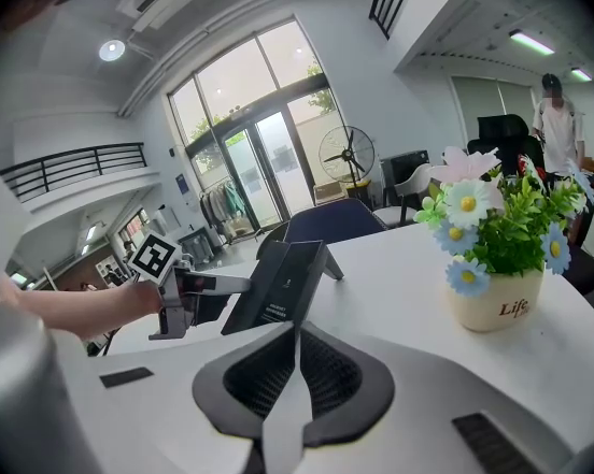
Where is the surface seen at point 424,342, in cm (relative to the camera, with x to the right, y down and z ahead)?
(14.6, 12.0, 13.6)

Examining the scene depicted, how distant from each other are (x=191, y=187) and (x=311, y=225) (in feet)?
12.560

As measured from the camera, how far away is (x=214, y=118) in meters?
2.940

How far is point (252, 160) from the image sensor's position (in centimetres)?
321.6

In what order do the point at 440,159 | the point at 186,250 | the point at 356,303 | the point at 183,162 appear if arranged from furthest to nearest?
the point at 186,250, the point at 183,162, the point at 440,159, the point at 356,303

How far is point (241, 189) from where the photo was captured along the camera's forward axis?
3.441 meters

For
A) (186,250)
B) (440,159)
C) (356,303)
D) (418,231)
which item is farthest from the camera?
(186,250)

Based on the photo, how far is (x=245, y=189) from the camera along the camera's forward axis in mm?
3483

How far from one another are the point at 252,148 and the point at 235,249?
219.3 cm

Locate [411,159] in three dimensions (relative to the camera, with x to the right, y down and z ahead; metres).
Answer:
(1.578, -1.087, 1.859)

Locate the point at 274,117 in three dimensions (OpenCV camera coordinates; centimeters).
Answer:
(-44.7, -240.3, 285.4)

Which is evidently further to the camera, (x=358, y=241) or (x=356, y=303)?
(x=358, y=241)

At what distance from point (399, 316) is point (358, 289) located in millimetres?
86

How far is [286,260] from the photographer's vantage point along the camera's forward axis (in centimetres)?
25.7

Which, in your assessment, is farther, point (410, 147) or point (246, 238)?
point (246, 238)

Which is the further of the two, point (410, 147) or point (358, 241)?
point (410, 147)

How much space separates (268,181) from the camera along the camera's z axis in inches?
131.06

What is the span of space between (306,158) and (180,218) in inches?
134.09

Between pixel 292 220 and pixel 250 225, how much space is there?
11.124 ft

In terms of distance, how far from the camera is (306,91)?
8.259ft

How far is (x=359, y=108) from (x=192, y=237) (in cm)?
432.8

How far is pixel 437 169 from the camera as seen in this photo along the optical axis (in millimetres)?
121

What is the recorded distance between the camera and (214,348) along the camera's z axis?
0.732 feet
